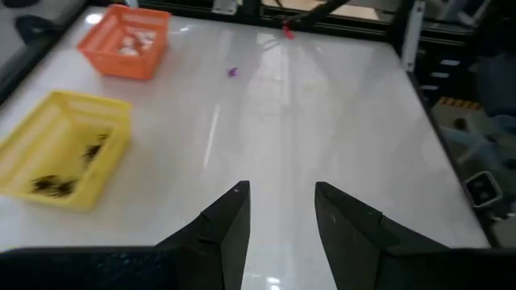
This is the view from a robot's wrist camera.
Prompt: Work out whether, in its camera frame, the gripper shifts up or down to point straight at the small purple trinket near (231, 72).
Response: Up

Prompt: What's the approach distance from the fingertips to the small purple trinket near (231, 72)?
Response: Around 42.0 centimetres

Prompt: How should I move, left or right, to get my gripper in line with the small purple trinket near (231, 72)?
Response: Left

